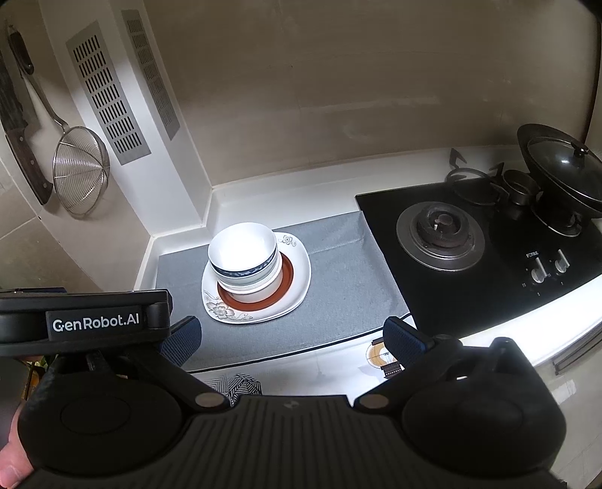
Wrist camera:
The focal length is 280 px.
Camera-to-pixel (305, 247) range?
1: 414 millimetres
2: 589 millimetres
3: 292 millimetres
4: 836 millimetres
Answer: 2
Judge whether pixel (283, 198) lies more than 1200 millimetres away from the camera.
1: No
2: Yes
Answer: 1
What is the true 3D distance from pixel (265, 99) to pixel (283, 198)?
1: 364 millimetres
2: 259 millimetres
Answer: 2
